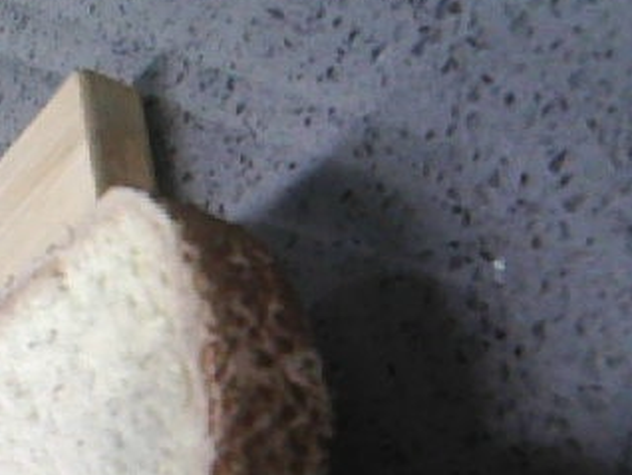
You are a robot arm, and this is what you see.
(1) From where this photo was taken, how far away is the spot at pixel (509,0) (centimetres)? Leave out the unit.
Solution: 15
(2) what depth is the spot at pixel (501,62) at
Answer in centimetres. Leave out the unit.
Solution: 15
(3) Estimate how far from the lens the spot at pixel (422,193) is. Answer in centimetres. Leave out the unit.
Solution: 16
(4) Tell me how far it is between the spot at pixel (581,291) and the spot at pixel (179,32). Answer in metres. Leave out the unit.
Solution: 0.12
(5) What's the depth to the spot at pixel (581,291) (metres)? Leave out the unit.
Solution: 0.13
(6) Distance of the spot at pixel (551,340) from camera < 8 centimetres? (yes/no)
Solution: No
